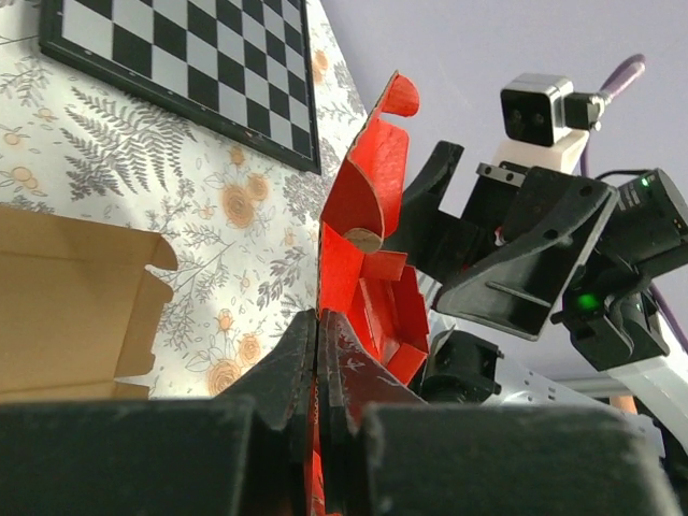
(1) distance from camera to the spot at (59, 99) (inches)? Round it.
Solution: About 13 in from the camera.
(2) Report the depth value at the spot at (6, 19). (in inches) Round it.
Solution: Roughly 12 in.
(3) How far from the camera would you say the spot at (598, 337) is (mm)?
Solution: Close to 374 mm.
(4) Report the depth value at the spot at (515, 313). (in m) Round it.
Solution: Looks like 0.28 m.
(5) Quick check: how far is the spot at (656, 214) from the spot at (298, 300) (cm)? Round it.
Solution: My estimate is 33 cm.
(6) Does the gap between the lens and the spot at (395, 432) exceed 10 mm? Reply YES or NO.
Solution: YES
